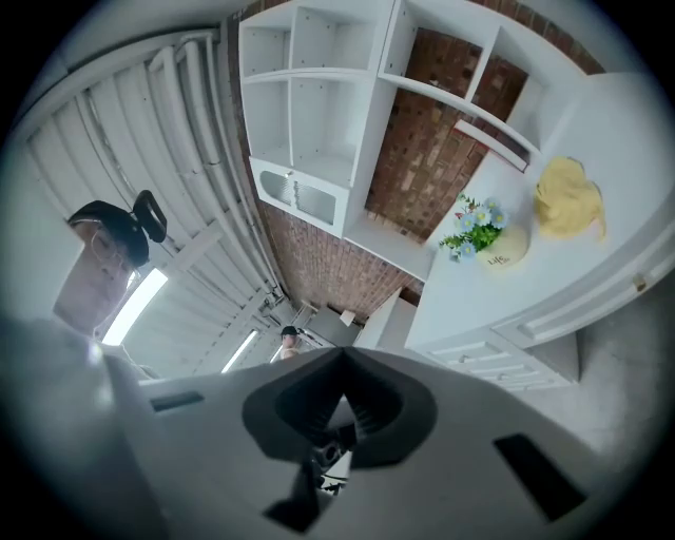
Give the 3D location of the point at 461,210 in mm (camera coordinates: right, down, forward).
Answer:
(568, -280, 631)

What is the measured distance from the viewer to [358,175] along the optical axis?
1.937 ft

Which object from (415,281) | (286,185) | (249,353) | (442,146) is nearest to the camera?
(442,146)

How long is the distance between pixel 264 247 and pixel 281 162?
1743 millimetres

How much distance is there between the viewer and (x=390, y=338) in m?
1.190

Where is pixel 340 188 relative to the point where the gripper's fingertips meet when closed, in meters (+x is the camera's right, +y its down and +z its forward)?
(-0.001, -0.392, 0.518)

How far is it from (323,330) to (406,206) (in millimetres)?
2325

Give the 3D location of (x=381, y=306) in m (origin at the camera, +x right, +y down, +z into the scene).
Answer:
(0.468, 0.445, 1.845)

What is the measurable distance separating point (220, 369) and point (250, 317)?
1373 mm

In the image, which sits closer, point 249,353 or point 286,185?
point 286,185

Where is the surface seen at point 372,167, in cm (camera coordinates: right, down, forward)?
(14.9, -49.6, 69.1)

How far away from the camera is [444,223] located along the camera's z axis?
0.730 metres

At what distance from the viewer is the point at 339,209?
0.718 meters

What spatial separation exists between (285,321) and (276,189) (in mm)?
4247

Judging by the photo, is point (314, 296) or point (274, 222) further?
point (314, 296)

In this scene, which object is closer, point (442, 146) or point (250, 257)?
point (442, 146)

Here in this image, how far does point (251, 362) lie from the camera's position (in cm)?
385.2

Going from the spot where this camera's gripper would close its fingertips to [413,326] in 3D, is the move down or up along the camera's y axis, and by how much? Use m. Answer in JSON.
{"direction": "down", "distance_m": 0.201}

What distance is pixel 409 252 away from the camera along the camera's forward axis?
87.1 cm

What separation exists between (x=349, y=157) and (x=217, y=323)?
3.282m

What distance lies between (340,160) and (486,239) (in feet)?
2.593

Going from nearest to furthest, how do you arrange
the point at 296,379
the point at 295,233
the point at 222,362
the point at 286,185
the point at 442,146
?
the point at 296,379
the point at 442,146
the point at 286,185
the point at 295,233
the point at 222,362

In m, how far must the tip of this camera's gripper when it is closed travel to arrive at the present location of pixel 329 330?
2.667

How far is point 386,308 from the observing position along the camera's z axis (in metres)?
1.523

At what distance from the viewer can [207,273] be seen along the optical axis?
183.7 cm

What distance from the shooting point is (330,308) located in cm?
300.9

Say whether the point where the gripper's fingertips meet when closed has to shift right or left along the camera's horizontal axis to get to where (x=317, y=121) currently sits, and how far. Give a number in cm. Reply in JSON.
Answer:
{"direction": "left", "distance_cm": 10.9}
